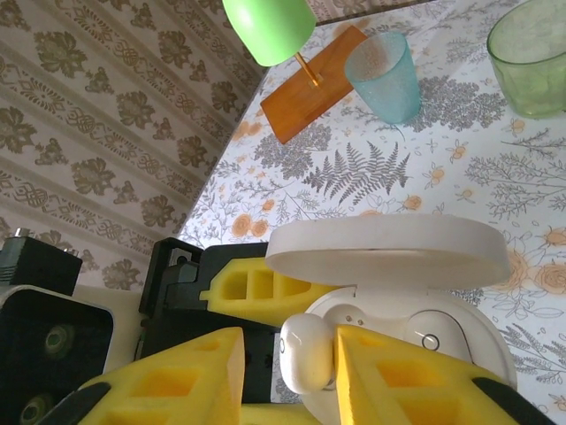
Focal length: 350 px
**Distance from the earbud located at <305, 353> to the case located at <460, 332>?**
~1.6 inches

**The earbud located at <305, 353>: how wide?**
~0.6 inches

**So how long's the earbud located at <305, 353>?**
~0.8 inches

